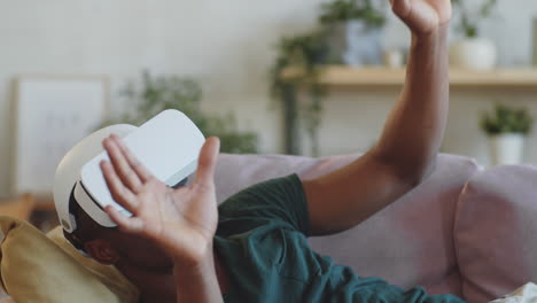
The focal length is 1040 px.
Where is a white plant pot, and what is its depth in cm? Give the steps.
Location: (473, 54)
Edge pixels: (450, 54), (496, 54)
Span in the image = 496 - 450 = 46 px
Real span: about 14.5 cm
Distance = focal length * real span / span in the image = 1040 * 14.5 / 46 = 327.8 cm
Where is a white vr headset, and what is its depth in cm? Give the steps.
Location: (146, 144)
Edge pixels: (54, 199), (197, 129)
Span in the image = sqrt((197 - 54)^2 + (199 - 129)^2) = 159 px
Real span: about 24.9 cm
Distance = focal length * real span / span in the image = 1040 * 24.9 / 159 = 162.9 cm
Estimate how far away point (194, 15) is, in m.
3.627
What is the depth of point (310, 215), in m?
1.847
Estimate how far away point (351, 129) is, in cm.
361.3
